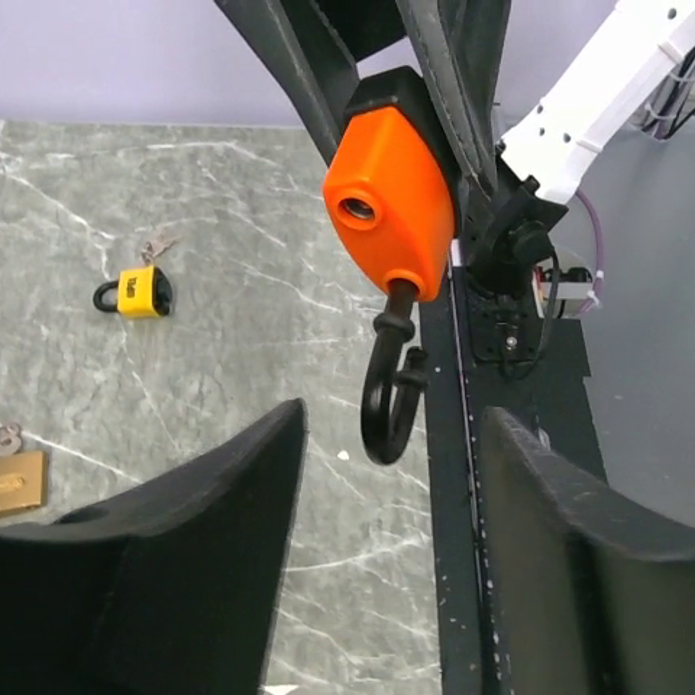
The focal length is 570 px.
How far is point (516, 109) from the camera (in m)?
0.75
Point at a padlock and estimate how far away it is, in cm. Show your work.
Pixel: (144, 290)
Opposite edges: (92, 295), (172, 289)
Size in the image = sqrt((172 - 92)^2 + (295 - 289)^2) = 80 px
True size ≈ 7.5 cm
Depth = focal length * true size / size in the image = 570 * 7.5 / 80 = 53.4 cm
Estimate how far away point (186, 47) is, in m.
0.65
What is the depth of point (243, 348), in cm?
53.3
